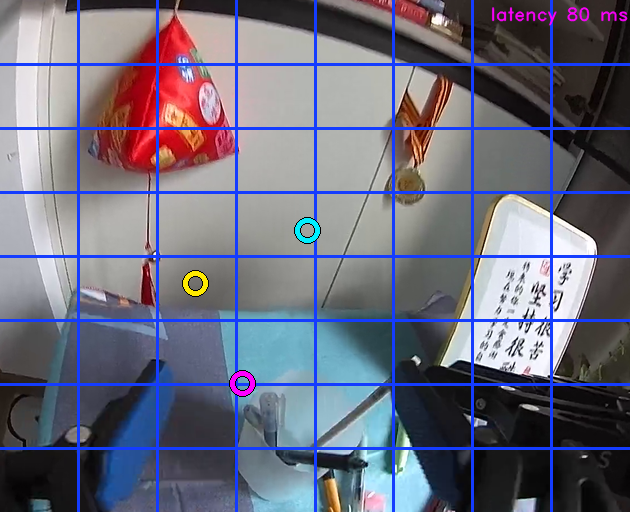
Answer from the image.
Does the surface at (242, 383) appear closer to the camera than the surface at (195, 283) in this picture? yes
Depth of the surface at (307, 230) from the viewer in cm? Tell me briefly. 59.5 centimetres.
